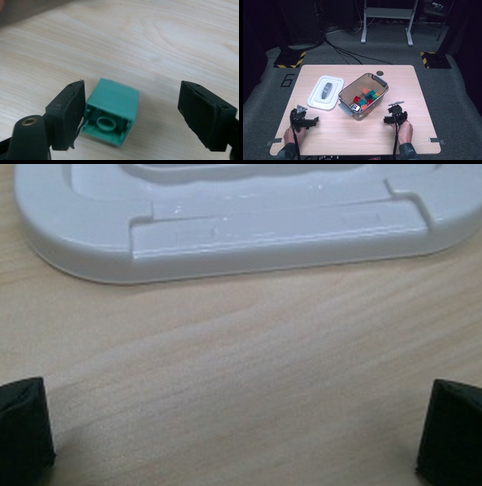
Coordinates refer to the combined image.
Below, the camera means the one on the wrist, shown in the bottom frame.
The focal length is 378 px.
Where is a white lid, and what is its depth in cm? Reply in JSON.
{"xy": [268, 224], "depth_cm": 11.8}
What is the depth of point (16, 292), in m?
0.12
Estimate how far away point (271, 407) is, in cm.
10.3
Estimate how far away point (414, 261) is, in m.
0.12
